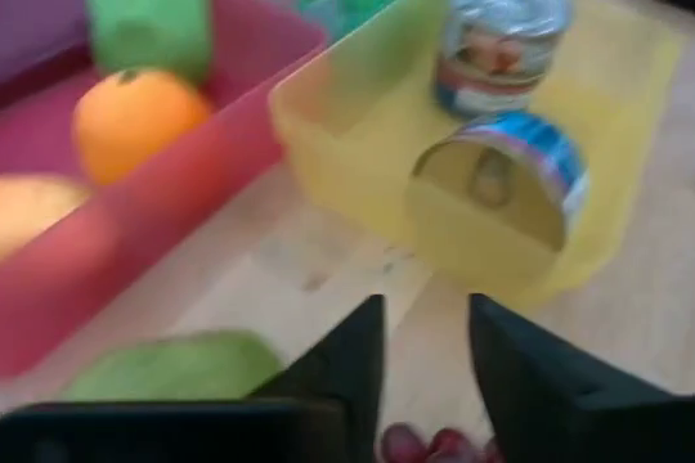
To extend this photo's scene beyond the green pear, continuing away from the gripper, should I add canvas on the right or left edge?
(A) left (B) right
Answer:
A
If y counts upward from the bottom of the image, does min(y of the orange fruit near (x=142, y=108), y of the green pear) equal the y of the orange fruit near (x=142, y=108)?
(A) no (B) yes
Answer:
A
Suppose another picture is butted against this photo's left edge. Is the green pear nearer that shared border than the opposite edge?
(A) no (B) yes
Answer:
B
